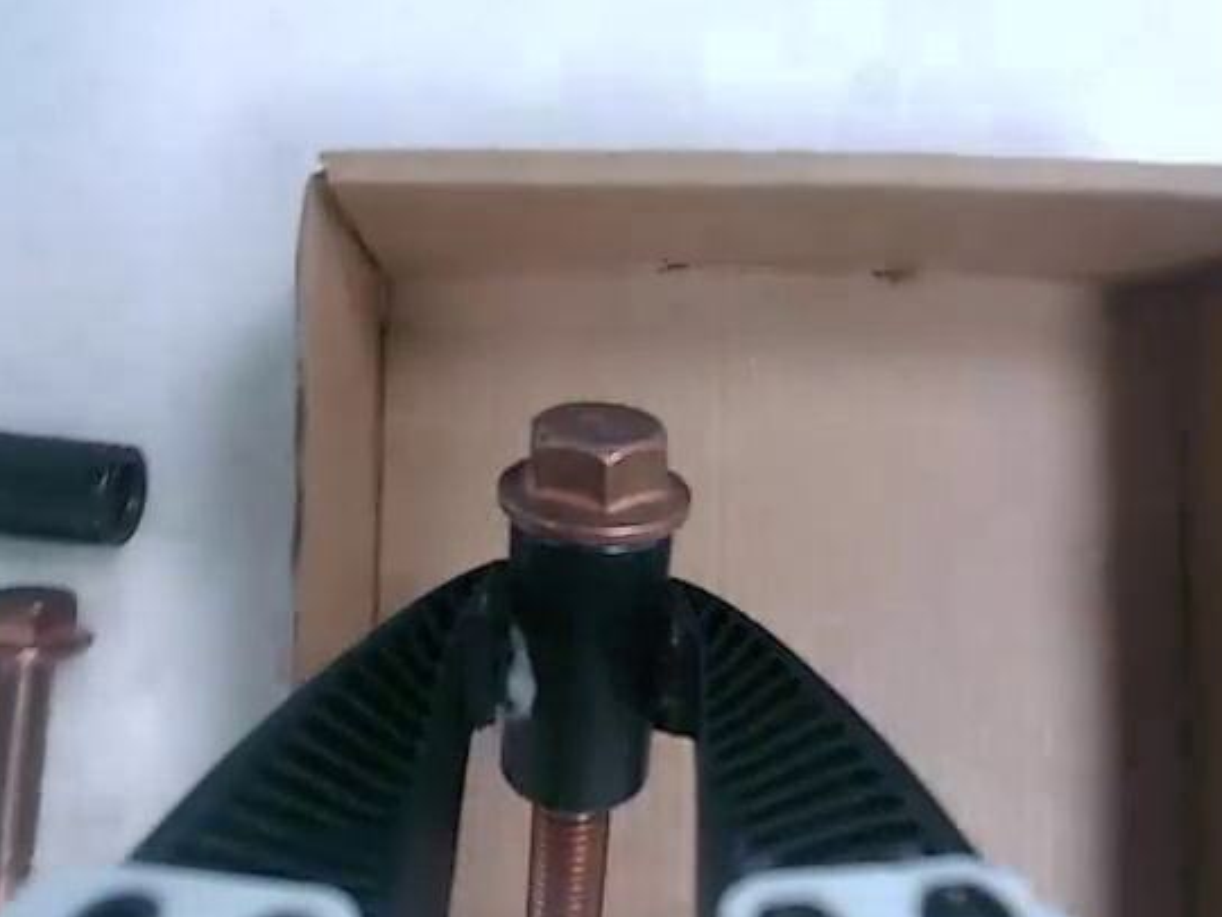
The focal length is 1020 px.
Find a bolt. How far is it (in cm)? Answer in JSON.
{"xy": [10, 759], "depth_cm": 17.1}
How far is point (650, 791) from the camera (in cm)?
18.5
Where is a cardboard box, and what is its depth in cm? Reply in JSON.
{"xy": [777, 218], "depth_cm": 15.6}
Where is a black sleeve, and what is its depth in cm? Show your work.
Pixel: (23, 485)
Edge pixels: (16, 537), (28, 436)
Apparent span = √((28 − 16)² + (537 − 436)²) = 102 px
Physical span ≈ 1.7 cm
Depth = focal length × physical span ÷ apparent span = 1020 × 1.7 ÷ 102 = 17.0 cm
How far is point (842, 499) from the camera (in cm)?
18.8
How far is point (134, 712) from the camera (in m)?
0.183
